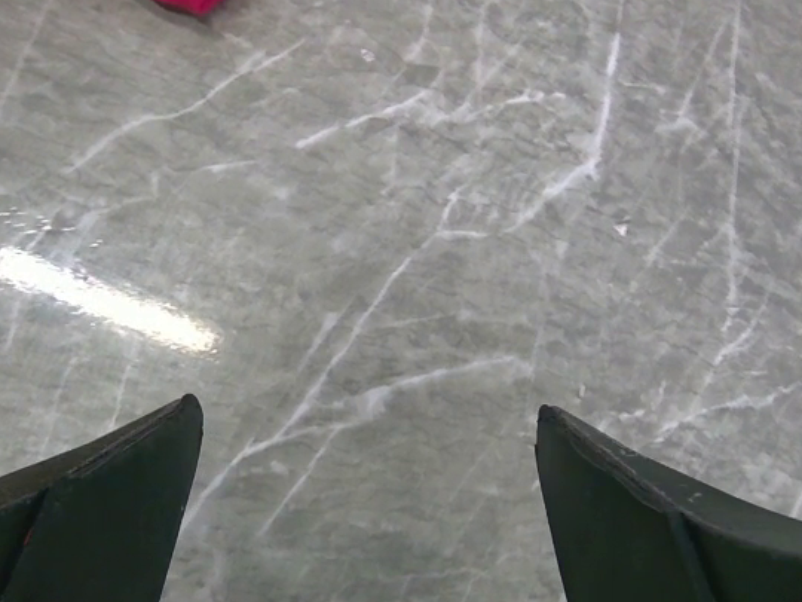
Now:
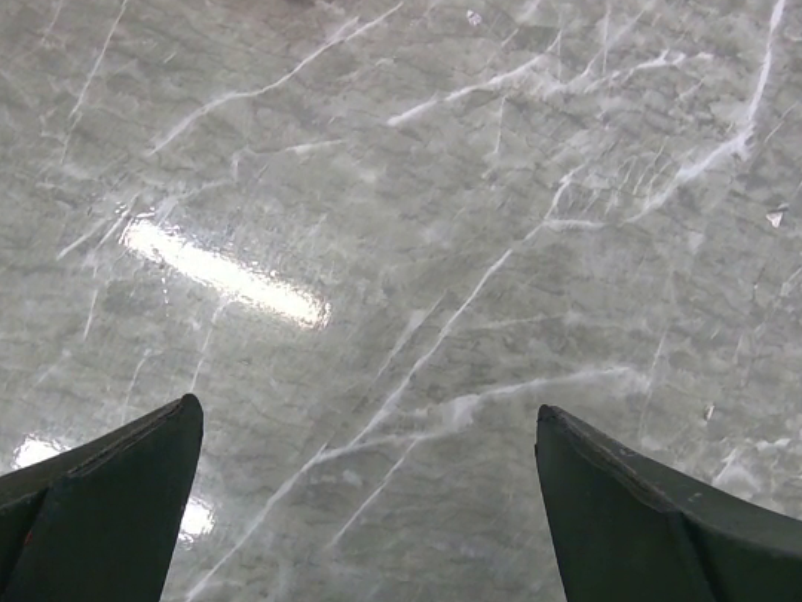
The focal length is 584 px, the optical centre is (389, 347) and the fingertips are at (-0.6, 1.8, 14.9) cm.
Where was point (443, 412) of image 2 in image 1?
[358, 403]
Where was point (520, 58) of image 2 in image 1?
[409, 92]
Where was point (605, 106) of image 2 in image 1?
[482, 134]
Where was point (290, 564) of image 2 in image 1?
[224, 553]
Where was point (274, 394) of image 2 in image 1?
[201, 394]
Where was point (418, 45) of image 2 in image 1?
[319, 77]
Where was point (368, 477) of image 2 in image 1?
[294, 466]
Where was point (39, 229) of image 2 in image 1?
out of view
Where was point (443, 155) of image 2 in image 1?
[346, 174]
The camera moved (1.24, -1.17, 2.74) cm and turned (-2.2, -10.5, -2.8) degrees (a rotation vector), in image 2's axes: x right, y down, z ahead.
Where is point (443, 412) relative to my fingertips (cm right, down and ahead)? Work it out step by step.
Match in image 1: (358, 403)
Lens distortion: small
With the camera's turn undone = (358, 403) rotated by (2.2, 10.5, 2.8) degrees = (463, 382)
Shift in y = 382 − 412 = -30 px
Pixels from centre = 382 − 347 = 35 px
Depth = (focal length × move down − pixels from centre × move ahead) / shift = (584 × (-1.17) − 35 × 2.74) / (-30) = (-683.28 − 95.9) / (-30) = -779.18 / (-30) = 26.0 cm
Right of the camera = (x − centre x) × depth / focal length = (443 − 389) × 26.0 / 584 = 2.4 cm
Down from the camera = (y − centre y) × depth / focal length = (412 − 347) × 26.0 / 584 = 2.9 cm
Offset = (right, down, depth) − fingertips = (2.4, 2.9, 26.0) − (-0.6, 1.8, 14.9) = (3.0, 1.1, 11.1) cm
Between the fingers? no
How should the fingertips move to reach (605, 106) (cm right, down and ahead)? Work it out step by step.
Match in image 1: (482, 134)
Lens distortion: small
With the camera's turn undone = (482, 134) rotated by (2.2, 10.5, 2.8) degrees = (611, 105)
Shift in x = 611 − 605 = 6 px, too small to triangulate
Estimated depth ≈ 27.4 cm
Right of the camera = (x − centre x) × depth / focal length = (605 − 389) × 27.4 / 584 = 10.1 cm
Down from the camera = (y − centre y) × depth / focal length = (106 − 347) × 27.4 / 584 = -11.3 cm
Offset = (right, down, depth) − fingertips = (10.1, -11.3, 27.4) − (-0.6, 1.8, 14.9) = (10.7, -13.1, 12.5) cm
Between the fingers? no
